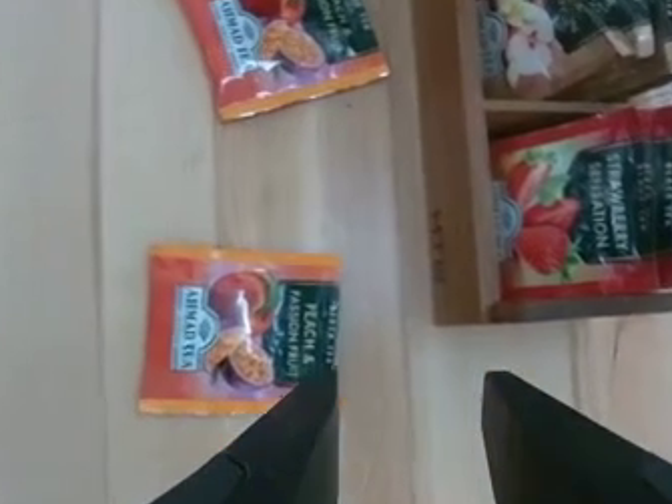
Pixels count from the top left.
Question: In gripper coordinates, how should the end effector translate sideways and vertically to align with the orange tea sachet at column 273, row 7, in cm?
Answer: The alignment correction needed for the orange tea sachet at column 273, row 7 in the gripper's frame is 4.2 centimeters to the left and 6.8 centimeters up.

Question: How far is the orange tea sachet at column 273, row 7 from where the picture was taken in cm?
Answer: The camera's distance to the orange tea sachet at column 273, row 7 comes out to 27.1 centimeters.

